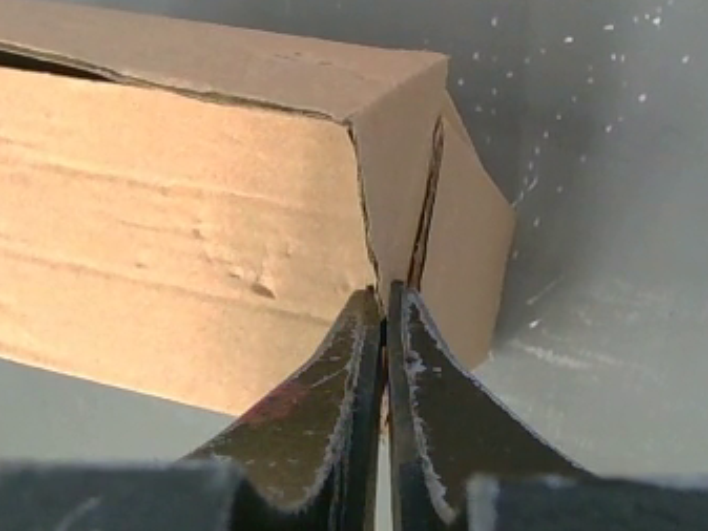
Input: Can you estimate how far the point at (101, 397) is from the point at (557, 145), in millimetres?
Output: 254 millimetres.
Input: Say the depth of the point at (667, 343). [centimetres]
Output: 30.5 centimetres.
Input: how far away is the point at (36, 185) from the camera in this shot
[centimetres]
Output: 17.0 centimetres.
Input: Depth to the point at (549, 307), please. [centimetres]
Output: 32.2 centimetres.
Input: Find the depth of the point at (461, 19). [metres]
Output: 0.325 metres.
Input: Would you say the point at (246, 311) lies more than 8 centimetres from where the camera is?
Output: Yes.
